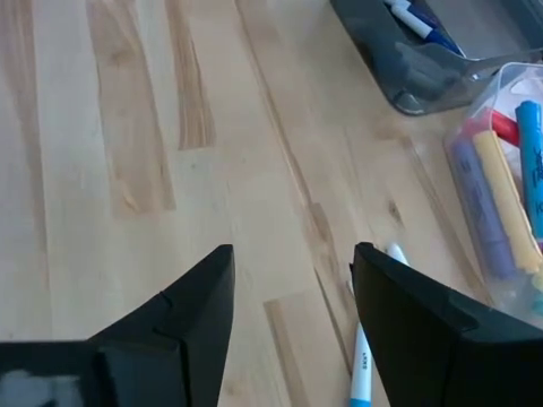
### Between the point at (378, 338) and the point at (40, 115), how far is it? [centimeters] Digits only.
28.8

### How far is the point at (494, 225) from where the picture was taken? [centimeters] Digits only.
29.5

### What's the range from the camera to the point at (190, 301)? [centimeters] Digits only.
7.2

